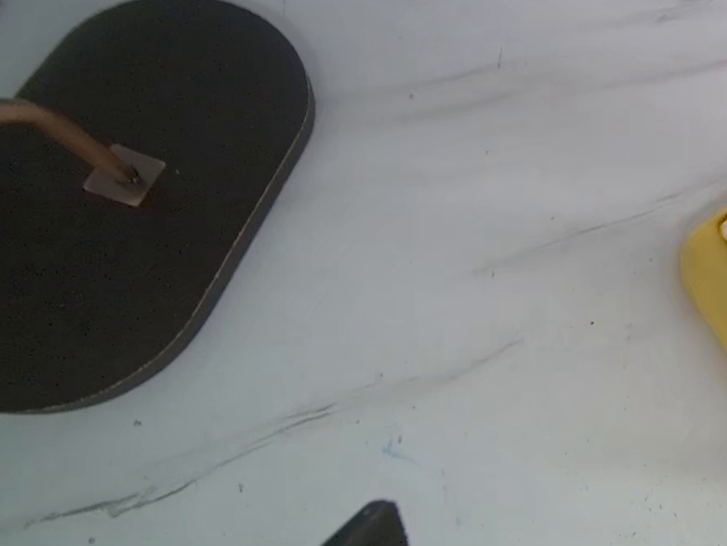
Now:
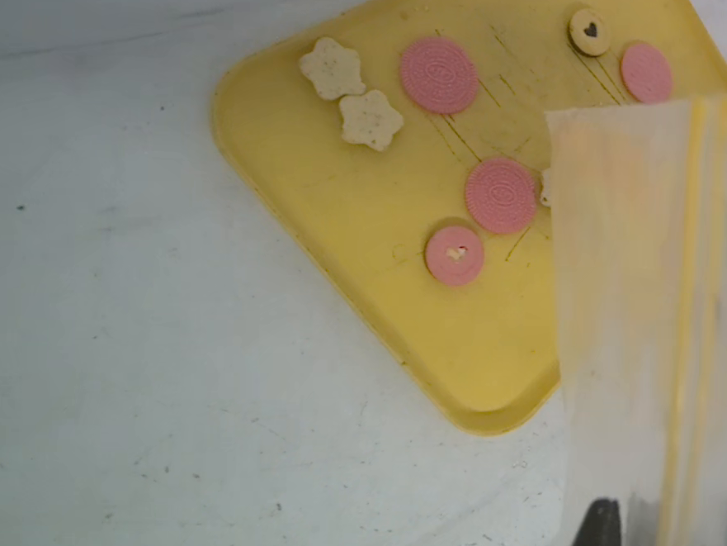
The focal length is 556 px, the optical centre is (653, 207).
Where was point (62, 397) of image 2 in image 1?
[616, 447]
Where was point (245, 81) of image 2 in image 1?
[692, 241]
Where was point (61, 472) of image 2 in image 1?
[617, 497]
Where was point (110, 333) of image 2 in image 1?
[635, 407]
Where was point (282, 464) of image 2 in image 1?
[722, 517]
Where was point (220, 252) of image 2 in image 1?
[683, 357]
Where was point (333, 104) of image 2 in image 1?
out of view
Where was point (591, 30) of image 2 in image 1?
out of view
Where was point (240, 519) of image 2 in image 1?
out of view
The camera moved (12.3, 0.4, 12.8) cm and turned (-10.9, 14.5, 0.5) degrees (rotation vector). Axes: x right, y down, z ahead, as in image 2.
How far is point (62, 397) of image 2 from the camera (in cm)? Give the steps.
Match in image 1: (616, 447)
Lens distortion: small, but non-square pixels can throw off triangulation
Estimated depth ≈ 21.7 cm
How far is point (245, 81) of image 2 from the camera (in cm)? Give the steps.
Match in image 1: (692, 241)
Lens distortion: small
Corrected for the turn = (692, 241) rotated by (10.9, -14.5, -0.5) degrees = (549, 134)
Shift in x = 549 - 245 = 304 px
Pixels from centre = 549 - 653 = -104 px
Depth = (focal length * move right - pixels from centre * move ahead) / shift = (556 * 12.3 - (-104) * 12.8) / 304 = (6838.8 - (-1331.2)) / 304 = 8170 / 304 = 26.9 cm
